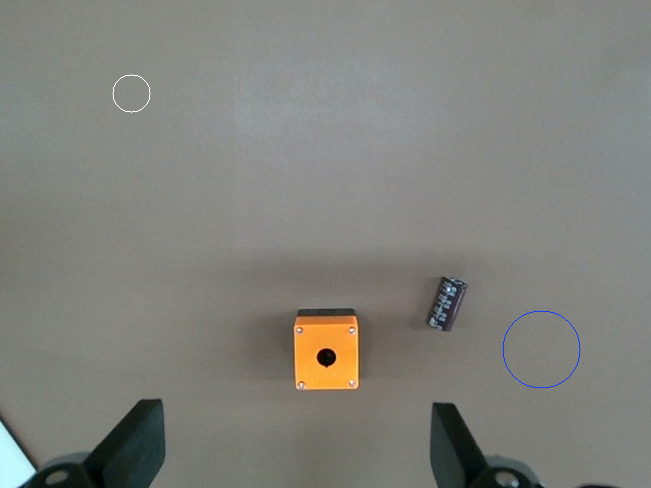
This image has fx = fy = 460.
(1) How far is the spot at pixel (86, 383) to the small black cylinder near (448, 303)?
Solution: ~467 mm.
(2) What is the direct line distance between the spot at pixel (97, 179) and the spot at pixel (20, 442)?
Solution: ~365 mm.
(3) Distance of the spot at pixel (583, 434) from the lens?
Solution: ~590 mm.
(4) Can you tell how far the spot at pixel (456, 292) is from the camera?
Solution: ~538 mm.
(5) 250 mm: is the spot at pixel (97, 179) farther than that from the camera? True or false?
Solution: True.
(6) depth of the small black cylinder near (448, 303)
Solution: ~540 mm.
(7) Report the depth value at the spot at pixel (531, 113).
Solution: ~527 mm.
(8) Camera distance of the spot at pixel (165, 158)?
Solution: ~539 mm.
